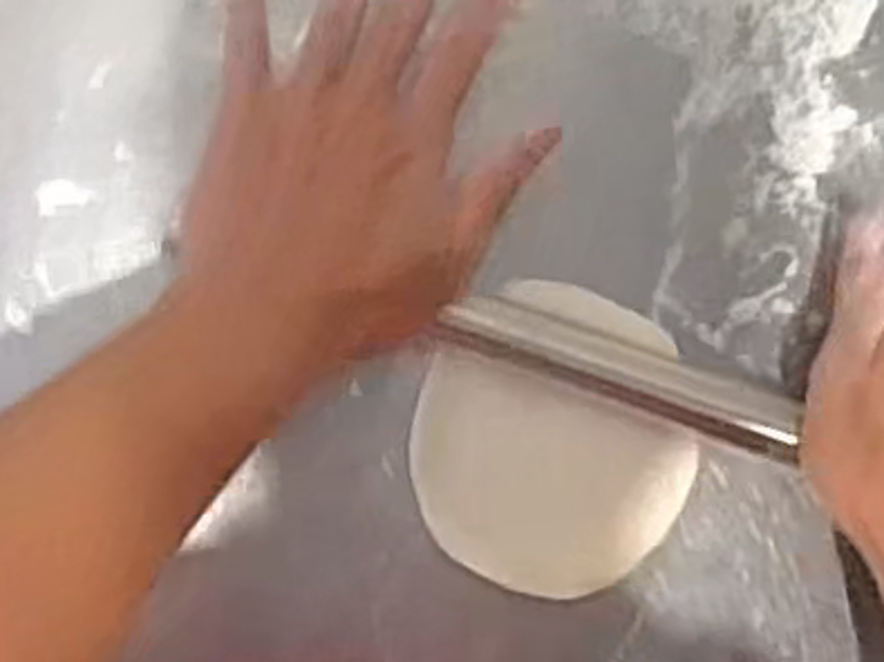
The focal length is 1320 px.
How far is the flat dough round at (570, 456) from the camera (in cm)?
47.0
